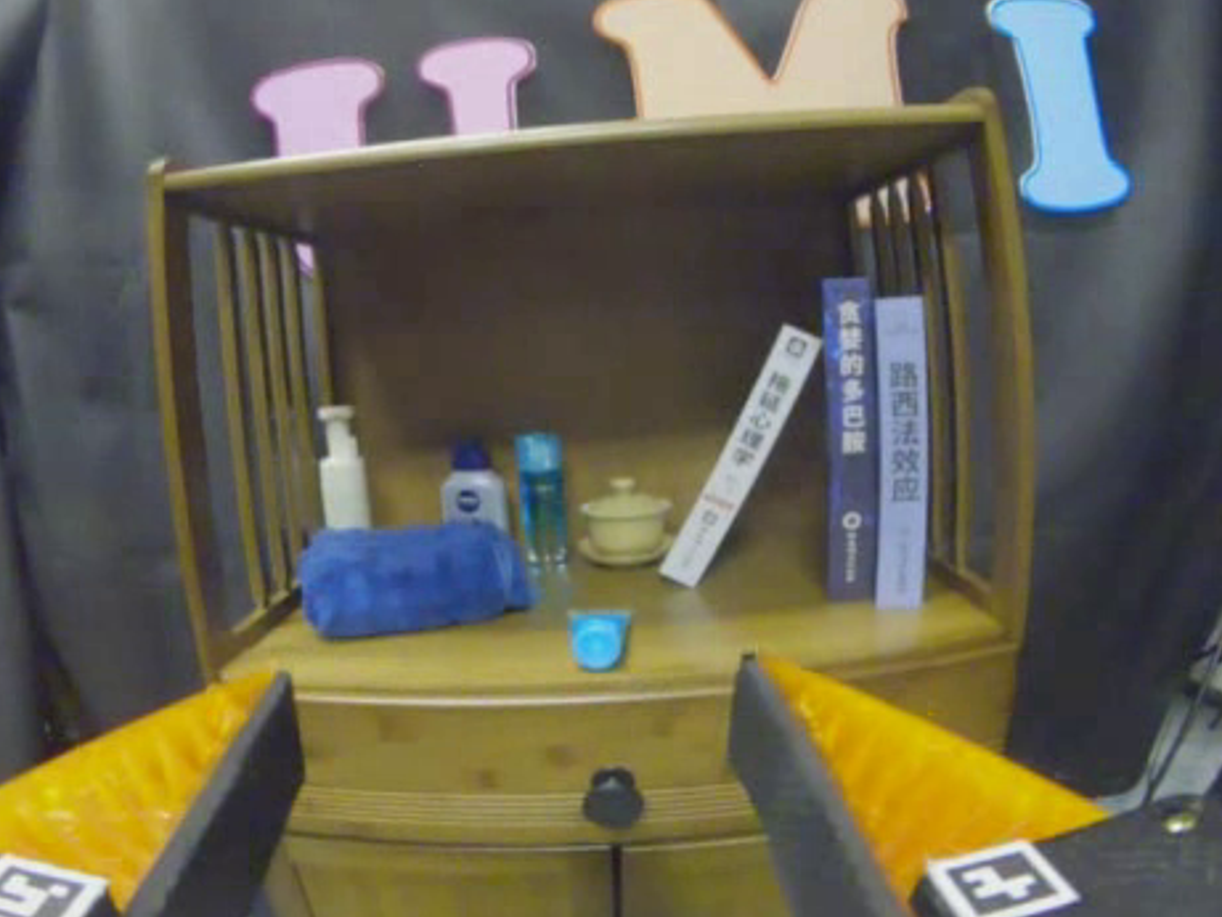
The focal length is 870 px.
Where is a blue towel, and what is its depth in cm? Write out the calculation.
Position in the image: (438, 573)
Edges: (300, 586), (528, 573)
Size in the image = sqrt((528 - 300)^2 + (586 - 573)^2) = 228 px
Real size: about 17.5 cm
Depth = focal length * real size / size in the image = 870 * 17.5 / 228 = 66.8 cm
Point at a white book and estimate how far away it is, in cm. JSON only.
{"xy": [791, 356], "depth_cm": 65.9}
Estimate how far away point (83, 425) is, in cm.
85.8
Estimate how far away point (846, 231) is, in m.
0.830
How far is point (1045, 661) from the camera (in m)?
0.886
